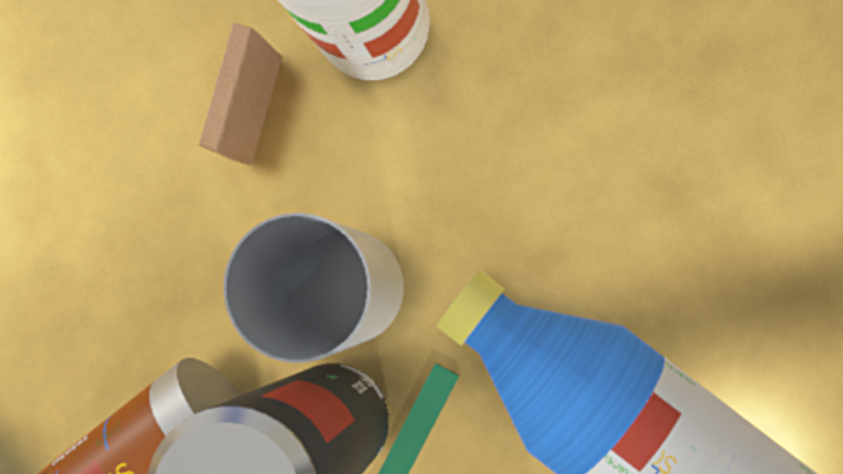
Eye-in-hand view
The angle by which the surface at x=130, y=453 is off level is 10 degrees.
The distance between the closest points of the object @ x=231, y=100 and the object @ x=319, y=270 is 1.8 inches.
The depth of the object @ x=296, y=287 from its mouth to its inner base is 3.1 inches.
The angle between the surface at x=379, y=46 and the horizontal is 90 degrees.
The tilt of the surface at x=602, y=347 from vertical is 42 degrees.
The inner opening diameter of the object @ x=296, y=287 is 2.1 inches.
